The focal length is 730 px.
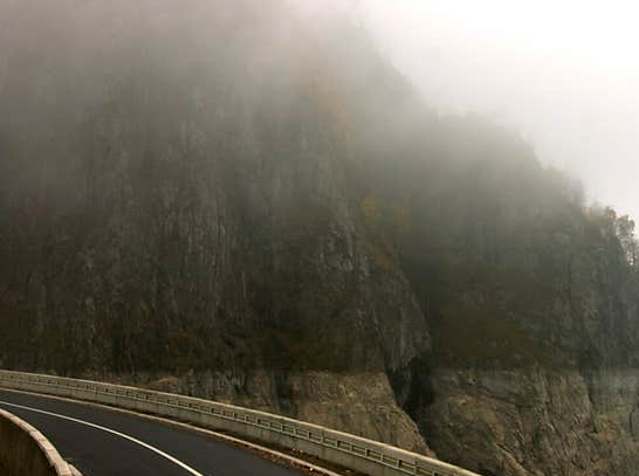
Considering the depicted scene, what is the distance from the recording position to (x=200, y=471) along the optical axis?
21088mm

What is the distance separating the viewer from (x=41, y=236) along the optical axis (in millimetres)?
73778

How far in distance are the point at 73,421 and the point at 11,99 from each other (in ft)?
199

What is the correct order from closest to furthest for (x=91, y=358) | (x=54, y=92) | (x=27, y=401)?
(x=27, y=401) → (x=91, y=358) → (x=54, y=92)

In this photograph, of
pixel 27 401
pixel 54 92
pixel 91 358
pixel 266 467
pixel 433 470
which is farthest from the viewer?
pixel 54 92

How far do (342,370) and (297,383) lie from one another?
17.2ft

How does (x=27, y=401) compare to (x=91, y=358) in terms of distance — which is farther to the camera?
(x=91, y=358)

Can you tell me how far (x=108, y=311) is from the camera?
233 ft

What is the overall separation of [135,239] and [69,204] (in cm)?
769

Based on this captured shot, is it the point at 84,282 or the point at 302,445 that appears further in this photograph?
the point at 84,282

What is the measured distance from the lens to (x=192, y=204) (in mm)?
78836

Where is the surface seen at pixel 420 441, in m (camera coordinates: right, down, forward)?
(10.35, 20.83, 72.86)

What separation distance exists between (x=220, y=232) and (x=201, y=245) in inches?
117

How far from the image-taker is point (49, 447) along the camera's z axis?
1496cm

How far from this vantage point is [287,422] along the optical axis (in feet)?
87.0

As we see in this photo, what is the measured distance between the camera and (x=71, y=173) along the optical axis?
76.8 m

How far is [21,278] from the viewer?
235 ft

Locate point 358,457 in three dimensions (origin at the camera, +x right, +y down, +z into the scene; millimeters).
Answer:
(1202, 6765, 21909)

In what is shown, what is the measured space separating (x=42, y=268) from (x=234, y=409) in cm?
4870

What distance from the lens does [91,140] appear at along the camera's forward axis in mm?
79220

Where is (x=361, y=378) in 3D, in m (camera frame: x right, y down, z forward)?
(4.47, 15.16, 77.44)

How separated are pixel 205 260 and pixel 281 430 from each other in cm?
5233

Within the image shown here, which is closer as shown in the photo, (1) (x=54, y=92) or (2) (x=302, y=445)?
(2) (x=302, y=445)
